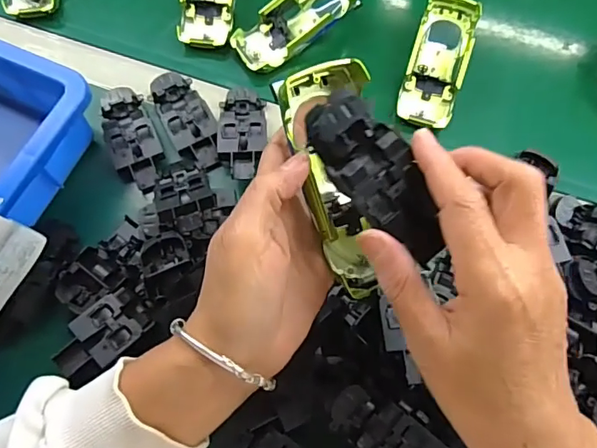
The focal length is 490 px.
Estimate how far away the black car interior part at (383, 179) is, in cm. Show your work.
Edges: (318, 103), (437, 254)
Physical size ≈ 9.8 cm
Size in the image = sqrt((437 - 318)^2 + (254 - 103)^2) = 192 px
Depth = focal length * physical size / size in the image = 490 * 9.8 / 192 = 25.0 cm
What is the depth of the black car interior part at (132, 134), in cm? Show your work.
Edges: (108, 91), (152, 192)
Physical size ≈ 9.9 cm
Size in the image = sqrt((152 - 108)^2 + (192 - 91)^2) = 110 px
Depth = focal length * physical size / size in the image = 490 * 9.9 / 110 = 44.1 cm
